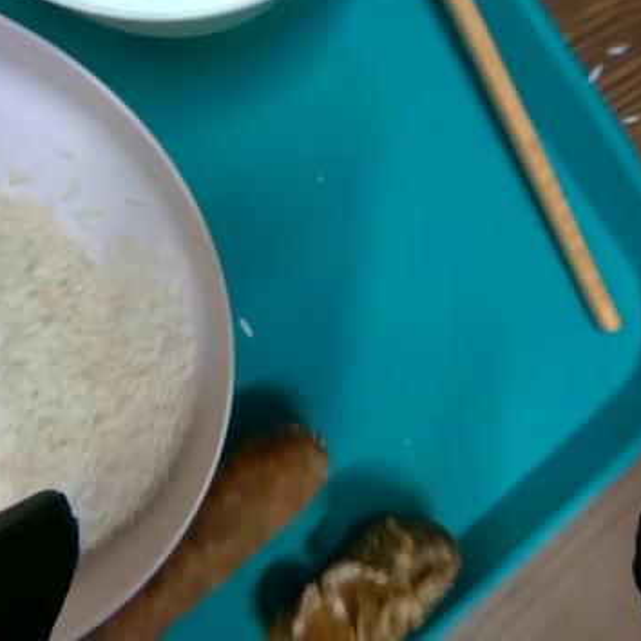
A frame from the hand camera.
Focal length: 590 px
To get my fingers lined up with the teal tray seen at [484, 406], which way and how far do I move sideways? 4.5 cm right.
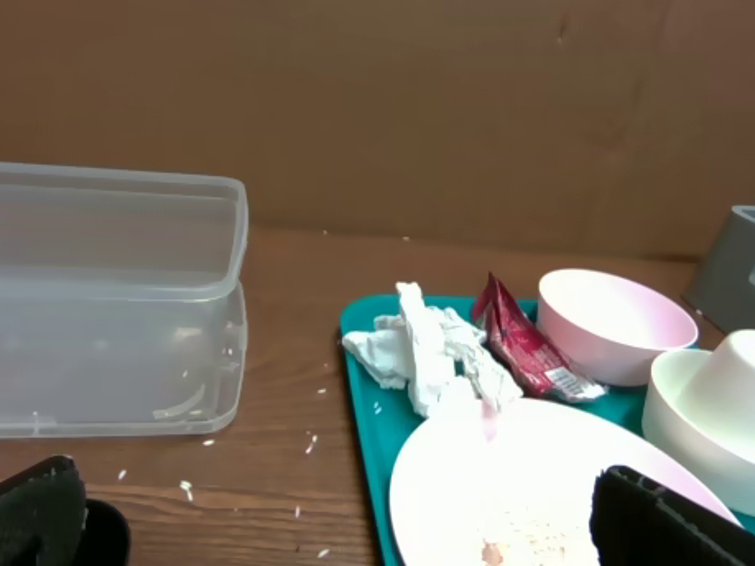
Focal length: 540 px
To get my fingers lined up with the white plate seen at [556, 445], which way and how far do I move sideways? 13.1 cm right.
